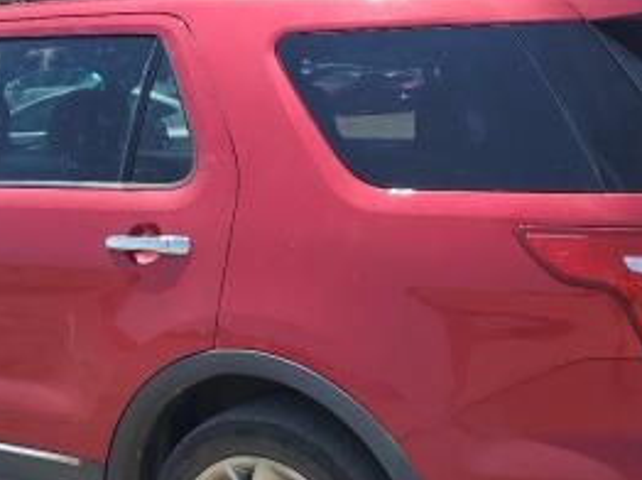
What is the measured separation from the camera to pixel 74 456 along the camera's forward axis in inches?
134

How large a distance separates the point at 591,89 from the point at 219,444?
48.4 inches

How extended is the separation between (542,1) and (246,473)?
1.34m

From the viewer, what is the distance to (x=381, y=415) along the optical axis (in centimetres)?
284

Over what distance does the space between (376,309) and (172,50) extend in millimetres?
980

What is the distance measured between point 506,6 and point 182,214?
3.05ft

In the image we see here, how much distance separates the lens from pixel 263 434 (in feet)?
9.94

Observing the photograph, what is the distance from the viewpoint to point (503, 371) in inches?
107

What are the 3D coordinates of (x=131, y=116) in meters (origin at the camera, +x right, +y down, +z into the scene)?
(-0.52, -0.34, 3.41)

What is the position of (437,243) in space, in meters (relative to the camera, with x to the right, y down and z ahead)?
(0.25, 0.01, 2.79)

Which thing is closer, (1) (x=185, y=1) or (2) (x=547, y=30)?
(2) (x=547, y=30)

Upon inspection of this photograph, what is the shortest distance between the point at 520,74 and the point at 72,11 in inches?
56.5

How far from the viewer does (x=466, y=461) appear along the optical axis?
277 cm

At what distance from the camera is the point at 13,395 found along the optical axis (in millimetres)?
3499

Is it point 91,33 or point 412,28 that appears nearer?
point 412,28

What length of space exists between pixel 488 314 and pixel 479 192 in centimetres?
28

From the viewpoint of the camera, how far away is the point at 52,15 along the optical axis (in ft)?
12.1

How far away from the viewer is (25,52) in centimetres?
371

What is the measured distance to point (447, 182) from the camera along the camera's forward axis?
2.85 metres

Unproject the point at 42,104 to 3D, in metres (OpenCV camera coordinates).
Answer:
(-0.81, -0.40, 3.63)
